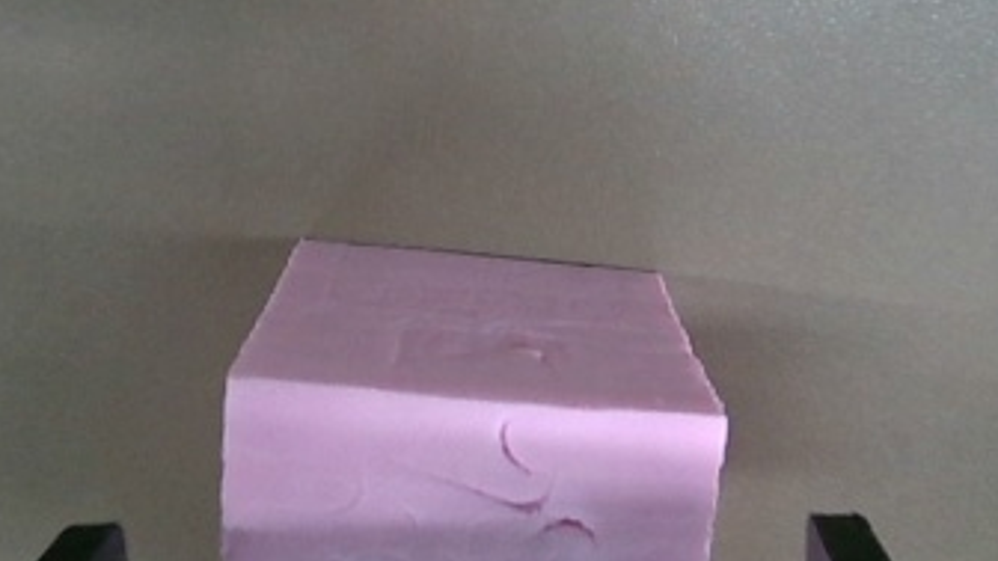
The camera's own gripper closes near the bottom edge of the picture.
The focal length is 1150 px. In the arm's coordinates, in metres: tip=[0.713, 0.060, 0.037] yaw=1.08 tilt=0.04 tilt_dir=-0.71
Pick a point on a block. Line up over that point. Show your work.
Block: at (473, 443)
Where the gripper would land: (468, 538)
Offset right in the picture: about 0.002 m
Offset up in the picture: about 0.025 m
Picture right, in the arm's axes = (cos(yaw), sin(yaw)) = (cos(1.08), sin(1.08)) = (0.471, 0.882)
Picture up, in the arm's axes = (-sin(yaw), cos(yaw)) = (-0.882, 0.471)
Move = offset right * picture right + offset up * picture up = 0.002 * (0.471, 0.882) + 0.025 * (-0.882, 0.471) = (-0.021, 0.014) m
Target = tip + move = (0.713, 0.060) + (-0.021, 0.014) = (0.692, 0.074) m
Distance to move = sqrt((-0.021)^2 + 0.014^2) = 0.025 m
Lined up before moving (within 0.02 m)? 0.025 >= 0.02, so no
